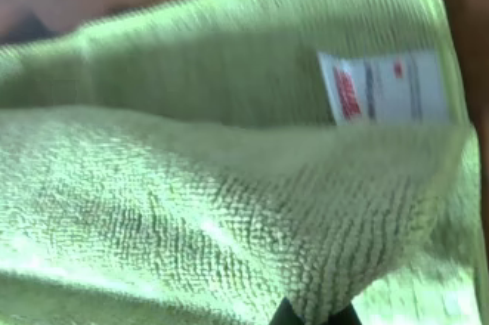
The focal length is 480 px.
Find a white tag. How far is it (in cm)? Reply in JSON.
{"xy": [386, 89], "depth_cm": 14.1}
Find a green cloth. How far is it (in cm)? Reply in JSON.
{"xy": [107, 223], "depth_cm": 13.3}
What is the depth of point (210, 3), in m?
0.171
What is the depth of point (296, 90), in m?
0.156
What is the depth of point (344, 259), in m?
0.089
